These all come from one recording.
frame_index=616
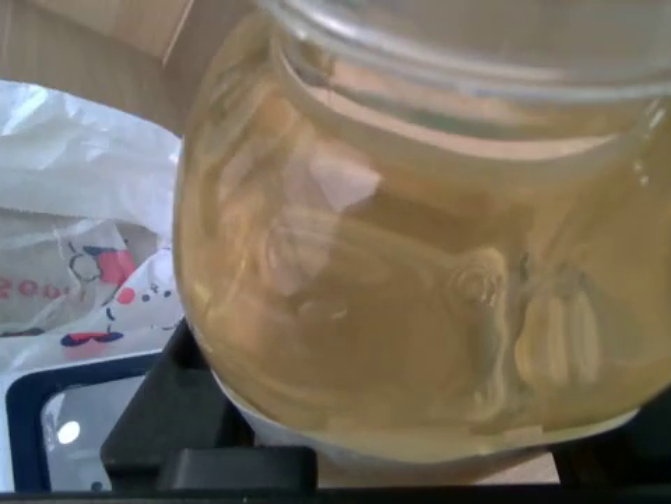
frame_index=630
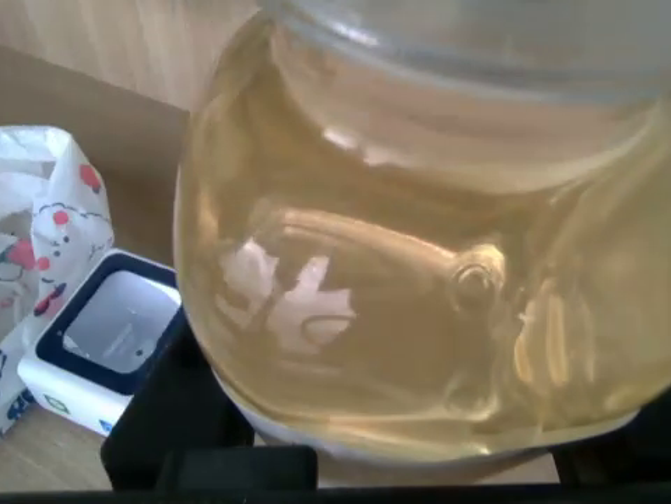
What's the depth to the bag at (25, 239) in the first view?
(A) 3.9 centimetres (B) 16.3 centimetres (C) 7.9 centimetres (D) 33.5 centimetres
D

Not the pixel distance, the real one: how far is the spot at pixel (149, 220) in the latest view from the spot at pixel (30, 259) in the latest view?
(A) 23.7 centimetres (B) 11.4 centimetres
B

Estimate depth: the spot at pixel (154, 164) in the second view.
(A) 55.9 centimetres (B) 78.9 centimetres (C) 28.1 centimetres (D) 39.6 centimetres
A

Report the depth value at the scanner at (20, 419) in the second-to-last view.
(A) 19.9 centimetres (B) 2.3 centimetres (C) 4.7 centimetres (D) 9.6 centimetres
A

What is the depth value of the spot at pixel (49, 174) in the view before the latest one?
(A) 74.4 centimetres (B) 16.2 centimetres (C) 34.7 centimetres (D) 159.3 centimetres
C

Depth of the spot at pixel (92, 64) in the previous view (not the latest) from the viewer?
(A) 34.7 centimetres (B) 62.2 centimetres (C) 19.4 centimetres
B

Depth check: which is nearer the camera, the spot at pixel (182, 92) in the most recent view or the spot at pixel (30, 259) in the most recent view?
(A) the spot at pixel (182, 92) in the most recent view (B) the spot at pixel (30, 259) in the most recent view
B

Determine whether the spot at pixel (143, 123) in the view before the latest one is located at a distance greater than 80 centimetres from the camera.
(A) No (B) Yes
A

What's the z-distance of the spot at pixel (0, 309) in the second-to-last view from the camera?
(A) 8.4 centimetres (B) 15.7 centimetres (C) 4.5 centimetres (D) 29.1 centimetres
D

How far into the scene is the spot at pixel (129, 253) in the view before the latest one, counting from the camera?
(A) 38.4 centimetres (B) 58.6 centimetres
A

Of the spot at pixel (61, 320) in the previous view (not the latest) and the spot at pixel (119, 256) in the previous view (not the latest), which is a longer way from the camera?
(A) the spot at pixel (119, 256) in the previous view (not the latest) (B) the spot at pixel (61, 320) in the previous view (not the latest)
A

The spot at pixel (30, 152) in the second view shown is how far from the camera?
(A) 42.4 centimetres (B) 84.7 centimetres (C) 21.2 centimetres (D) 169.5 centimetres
A

